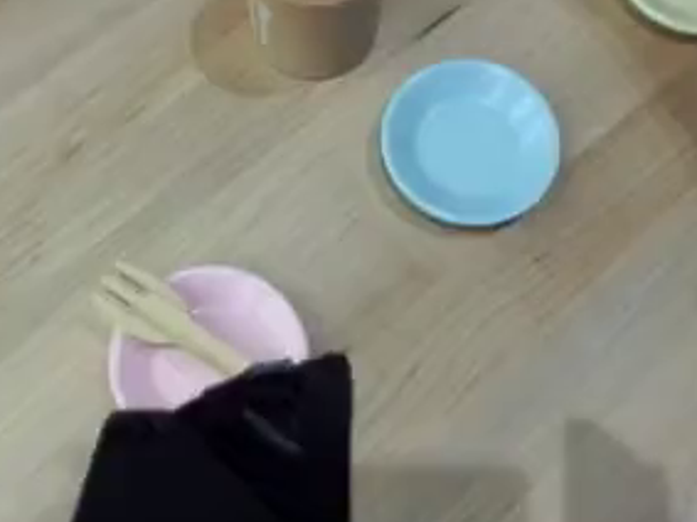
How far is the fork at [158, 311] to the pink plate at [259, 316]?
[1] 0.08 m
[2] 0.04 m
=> [2] 0.04 m
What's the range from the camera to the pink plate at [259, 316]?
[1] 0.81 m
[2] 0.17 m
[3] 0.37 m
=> [3] 0.37 m
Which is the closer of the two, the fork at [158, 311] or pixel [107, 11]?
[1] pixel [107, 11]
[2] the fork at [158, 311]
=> [2] the fork at [158, 311]
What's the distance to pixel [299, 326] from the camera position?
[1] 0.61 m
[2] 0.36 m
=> [2] 0.36 m
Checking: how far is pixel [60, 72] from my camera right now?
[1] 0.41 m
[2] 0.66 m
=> [1] 0.41 m
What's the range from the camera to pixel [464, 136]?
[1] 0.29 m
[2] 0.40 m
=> [2] 0.40 m
